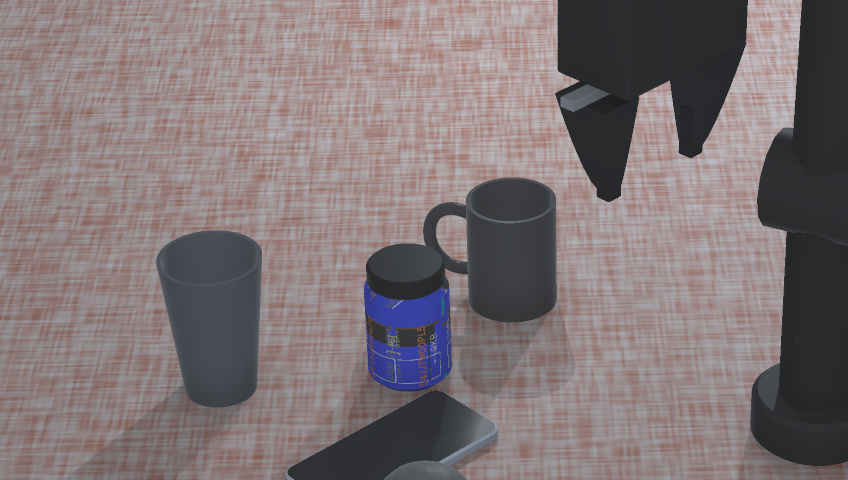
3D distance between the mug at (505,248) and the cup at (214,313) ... 0.23 m
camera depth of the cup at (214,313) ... 1.71 m
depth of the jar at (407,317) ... 1.73 m
